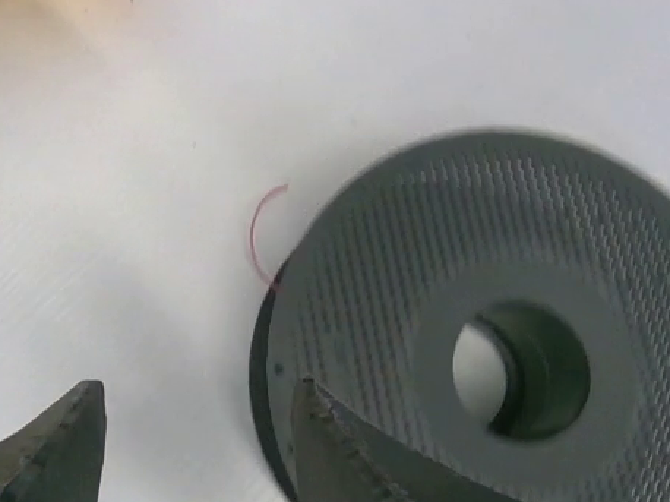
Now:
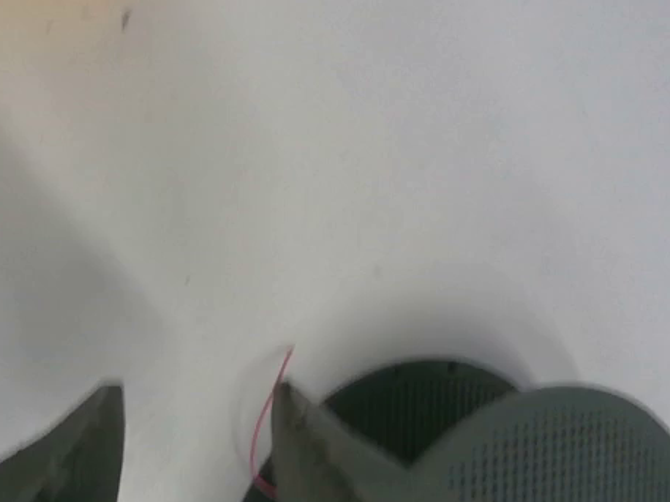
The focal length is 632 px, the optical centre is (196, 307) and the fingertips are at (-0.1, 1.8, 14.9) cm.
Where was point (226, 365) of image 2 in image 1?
[231, 202]
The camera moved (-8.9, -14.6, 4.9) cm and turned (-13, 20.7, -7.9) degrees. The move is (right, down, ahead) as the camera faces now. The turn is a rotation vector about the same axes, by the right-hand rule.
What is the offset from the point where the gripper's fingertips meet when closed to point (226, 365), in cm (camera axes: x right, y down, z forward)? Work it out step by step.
In image 1: (231, 202)
Lens distortion: small
Without the rotation = (231, 202) rotated by (13, -20.7, 7.9) degrees = (17, 26)
Disparity in y = 26 - 365 = -339 px
Pixels from centre = 26 - 307 = -281 px
Depth = (focal length * move down - pixels from centre * move ahead) / disparity = (632 * (-14.6) - (-281) * 4.9) / (-339) = (-9227.2 - (-1376.9)) / (-339) = -7850.3 / (-339) = 23.2 cm
Right of the camera = (x - centre x) * depth / focal length = (226 - 196) * 23.2 / 632 = 1.1 cm
Down from the camera = (y - centre y) * depth / focal length = (365 - 307) * 23.2 / 632 = 2.1 cm
Offset = (right, down, depth) - fingertips = (1.1, 2.1, 23.2) - (-0.1, 1.8, 14.9) = (1.2, 0.3, 8.3) cm
If I closed now, would that point be between the fingertips? no
